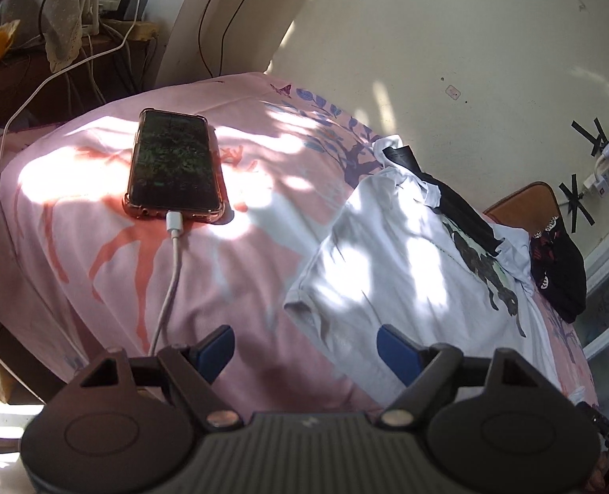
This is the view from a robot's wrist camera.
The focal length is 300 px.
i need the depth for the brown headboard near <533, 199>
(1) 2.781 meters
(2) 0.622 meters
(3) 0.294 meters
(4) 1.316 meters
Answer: 2
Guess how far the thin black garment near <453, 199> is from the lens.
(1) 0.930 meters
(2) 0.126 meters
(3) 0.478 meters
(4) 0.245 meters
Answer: 3
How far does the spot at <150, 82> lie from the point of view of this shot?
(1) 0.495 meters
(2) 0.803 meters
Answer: 1
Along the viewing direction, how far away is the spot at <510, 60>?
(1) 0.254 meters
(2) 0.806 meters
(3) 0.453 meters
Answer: 3
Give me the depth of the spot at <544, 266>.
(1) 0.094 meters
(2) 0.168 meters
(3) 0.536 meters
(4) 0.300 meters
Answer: 3
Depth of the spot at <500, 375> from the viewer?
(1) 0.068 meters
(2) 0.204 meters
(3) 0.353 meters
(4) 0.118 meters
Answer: 1
